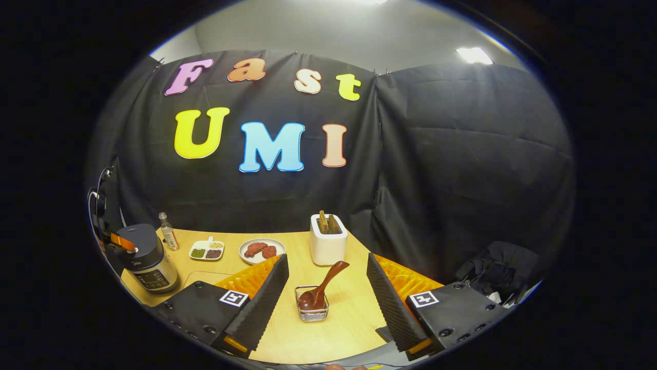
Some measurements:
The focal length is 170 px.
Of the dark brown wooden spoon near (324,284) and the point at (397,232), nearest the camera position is the dark brown wooden spoon near (324,284).
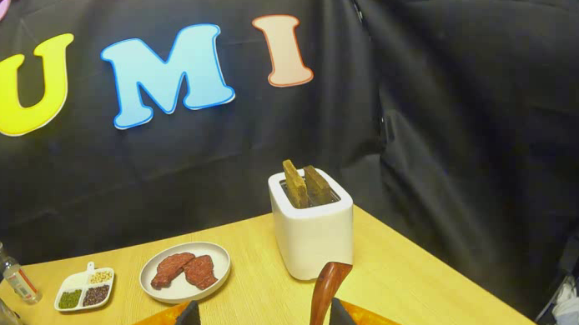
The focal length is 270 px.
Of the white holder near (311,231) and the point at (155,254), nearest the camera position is the white holder near (311,231).
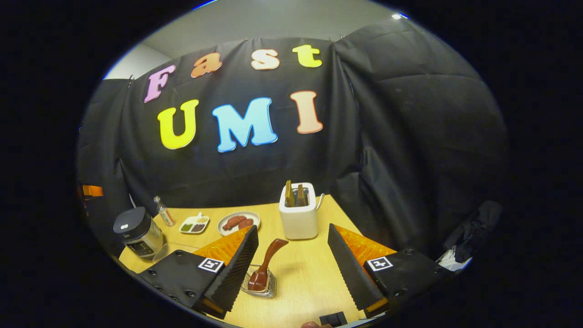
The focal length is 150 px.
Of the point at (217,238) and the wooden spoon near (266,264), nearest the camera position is the wooden spoon near (266,264).
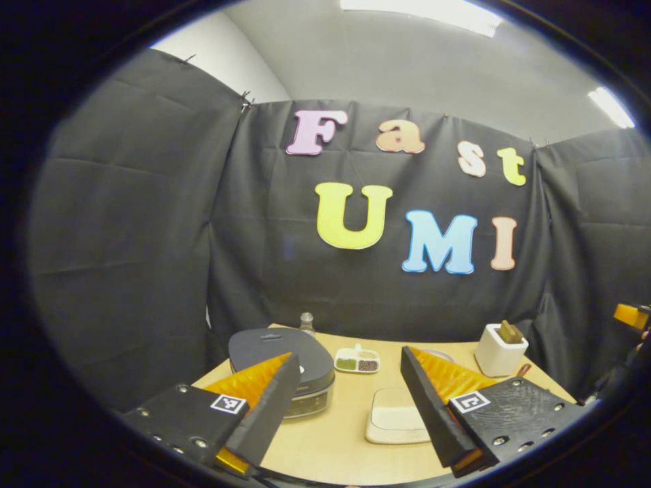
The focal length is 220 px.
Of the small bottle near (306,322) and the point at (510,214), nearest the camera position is the small bottle near (306,322).
